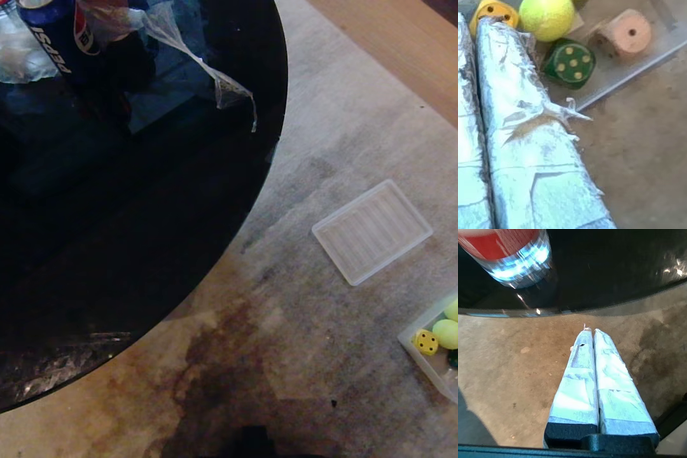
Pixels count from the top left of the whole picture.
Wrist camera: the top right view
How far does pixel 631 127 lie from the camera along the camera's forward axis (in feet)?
2.250

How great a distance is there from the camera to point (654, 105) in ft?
2.276

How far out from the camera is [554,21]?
1.944ft

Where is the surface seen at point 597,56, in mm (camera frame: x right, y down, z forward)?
(29, -74, 653)

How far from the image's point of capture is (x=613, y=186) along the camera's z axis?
68.1 cm

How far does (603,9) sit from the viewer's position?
66.3cm

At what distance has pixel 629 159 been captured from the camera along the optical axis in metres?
0.686

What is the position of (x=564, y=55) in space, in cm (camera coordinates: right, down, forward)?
(-1.0, -6.9, 59.9)

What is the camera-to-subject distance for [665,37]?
27.18 inches

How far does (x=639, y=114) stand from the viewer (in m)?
0.688

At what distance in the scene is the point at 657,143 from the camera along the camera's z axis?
2.285 ft
